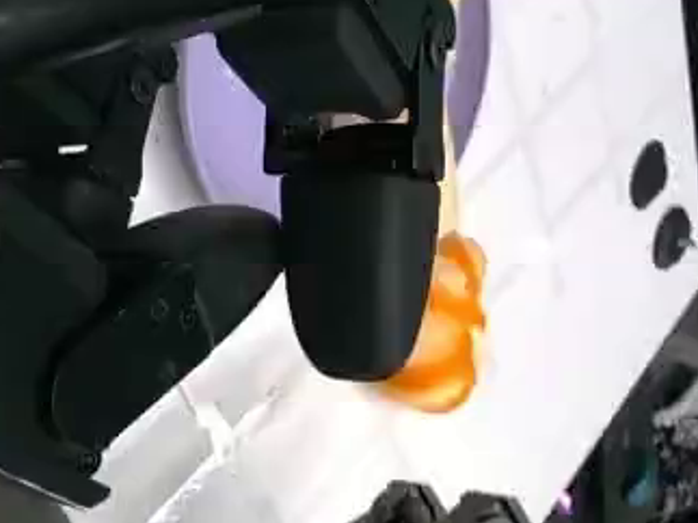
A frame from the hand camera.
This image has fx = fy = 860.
Question: How far off is the spot at (210, 385) from whoever took this picture? Answer in a sentence.
Answer: In this image, the depth of the spot at (210, 385) is roughly 41.8 cm.

Question: What's the as-the-crow-flies distance from the spot at (316, 511) to the spot at (210, 385)? Answer in a sentence.
Answer: The vector from the spot at (316, 511) to the spot at (210, 385) has a length of 13.2 cm.

Question: Kindly provide the distance between the spot at (504, 137) and the spot at (502, 398). Answer in a sentence.
Answer: The Euclidean distance from the spot at (504, 137) to the spot at (502, 398) measures 20.0 cm.

Question: I'd like the distance from the camera to the spot at (264, 377). Answer in a sentence.
Answer: The estimated depth of the spot at (264, 377) from the camera is 44.3 cm.

Question: Could you estimate how far the spot at (504, 137) is from the camera? Answer in a sentence.
Answer: The estimated depth of the spot at (504, 137) from the camera is 53.7 cm.

Question: I need to know: is the spot at (316, 511) nearer the camera than the spot at (526, 230) is? Answer yes or no.
Answer: Yes.

Question: Please report the distance between the lens and the spot at (571, 167). Tell me briefly.
Answer: The depth at the spot at (571, 167) is 60.7 cm.

